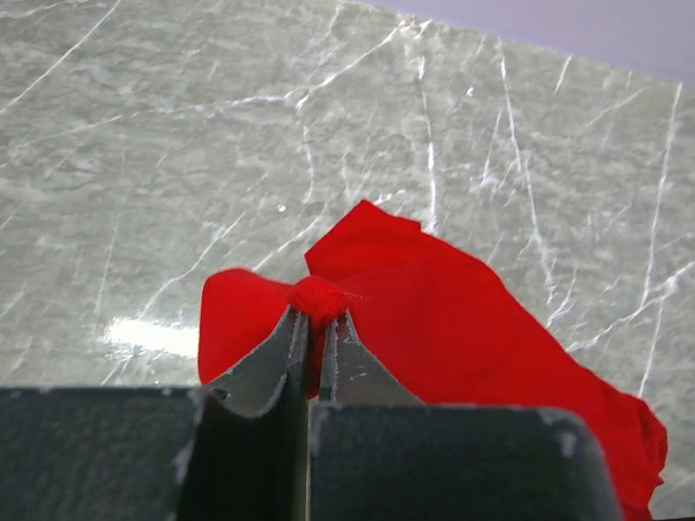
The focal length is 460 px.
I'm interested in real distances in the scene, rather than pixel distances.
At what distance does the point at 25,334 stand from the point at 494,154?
0.466 m

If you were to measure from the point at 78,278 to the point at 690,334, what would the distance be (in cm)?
58.2

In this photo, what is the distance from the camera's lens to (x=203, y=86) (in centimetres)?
45.6

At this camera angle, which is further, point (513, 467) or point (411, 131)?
point (411, 131)

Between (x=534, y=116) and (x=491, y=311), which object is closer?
(x=491, y=311)

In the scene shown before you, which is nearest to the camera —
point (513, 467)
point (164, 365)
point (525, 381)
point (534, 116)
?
point (513, 467)

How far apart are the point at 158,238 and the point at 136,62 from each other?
0.189m

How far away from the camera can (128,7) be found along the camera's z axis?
0.470m

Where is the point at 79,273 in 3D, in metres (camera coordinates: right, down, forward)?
(-0.225, 0.011, 0.383)

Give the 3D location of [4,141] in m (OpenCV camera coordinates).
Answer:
(-0.308, -0.107, 0.406)

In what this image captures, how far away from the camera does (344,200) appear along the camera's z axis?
44.6 centimetres

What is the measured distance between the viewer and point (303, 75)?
48.1 cm

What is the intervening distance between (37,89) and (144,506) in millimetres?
516

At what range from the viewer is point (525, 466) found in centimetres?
3.1

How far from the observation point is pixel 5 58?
430 mm

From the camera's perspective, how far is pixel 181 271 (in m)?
0.398

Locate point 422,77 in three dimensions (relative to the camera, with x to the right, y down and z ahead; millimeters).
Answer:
(82, -201, 506)

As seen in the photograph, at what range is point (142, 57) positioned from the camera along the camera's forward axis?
455 mm

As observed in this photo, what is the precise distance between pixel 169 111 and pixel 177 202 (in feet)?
0.318

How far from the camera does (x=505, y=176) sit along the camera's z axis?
0.486 meters

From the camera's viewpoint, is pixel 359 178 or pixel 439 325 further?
pixel 359 178

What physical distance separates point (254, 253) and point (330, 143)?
0.137m

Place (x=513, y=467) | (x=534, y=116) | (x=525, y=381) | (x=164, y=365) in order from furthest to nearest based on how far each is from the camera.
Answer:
(x=534, y=116), (x=525, y=381), (x=164, y=365), (x=513, y=467)
